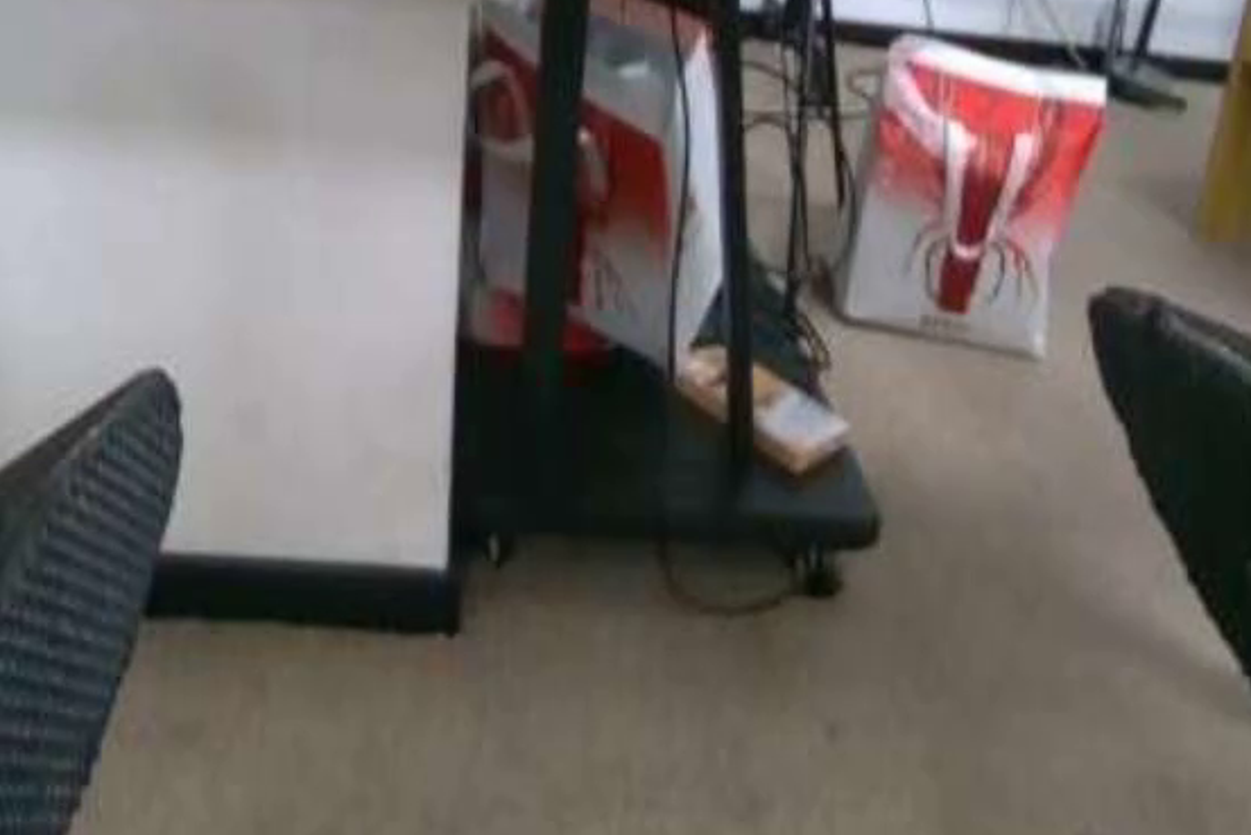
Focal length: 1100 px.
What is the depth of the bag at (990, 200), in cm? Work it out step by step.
Actual size ≈ 27.5 cm
Edges: (860, 172), (1065, 216)
Size in pixels = √((1065 - 860)² + (216 - 172)²) = 210 px
Distance from the camera = focal length · actual size / size in pixels = 1100 · 27.5 / 210 = 144.0 cm
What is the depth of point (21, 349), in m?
0.887
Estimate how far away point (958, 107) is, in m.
1.486
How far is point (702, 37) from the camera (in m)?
1.107
